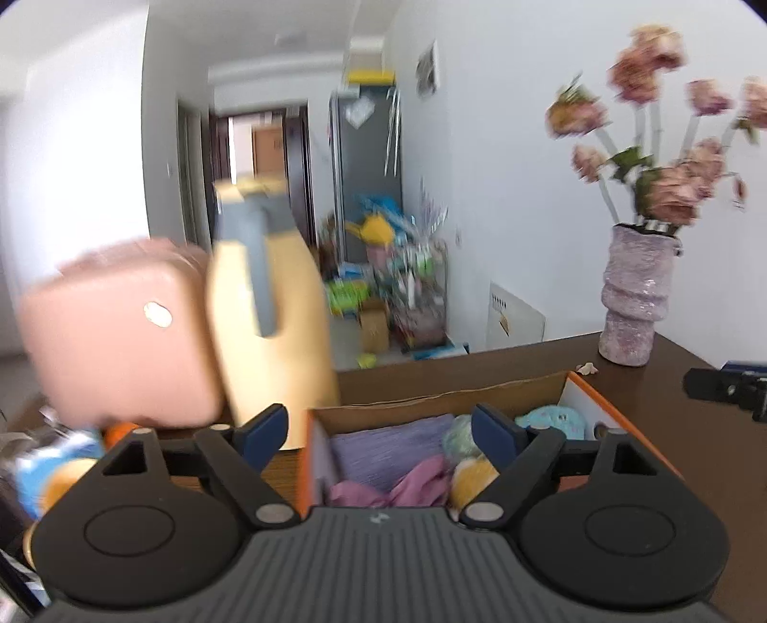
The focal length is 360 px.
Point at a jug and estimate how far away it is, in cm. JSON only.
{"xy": [267, 310], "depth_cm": 32.0}
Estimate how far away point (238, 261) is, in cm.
33.5
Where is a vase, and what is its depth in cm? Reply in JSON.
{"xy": [637, 273], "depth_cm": 47.4}
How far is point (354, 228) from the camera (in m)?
2.725
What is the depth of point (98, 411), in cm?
38.0
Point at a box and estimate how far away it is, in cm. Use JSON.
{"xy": [515, 398], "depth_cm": 41.2}
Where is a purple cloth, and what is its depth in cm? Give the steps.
Location: (377, 457)
Endpoints: (339, 468), (441, 449)
Size in the image = sqrt((441 - 339)**2 + (468 - 449)**2) = 104 px
Actual size ~ 10.9 cm
Depth = focal length * actual size / size in the image = 360 * 10.9 / 104 = 37.7 cm
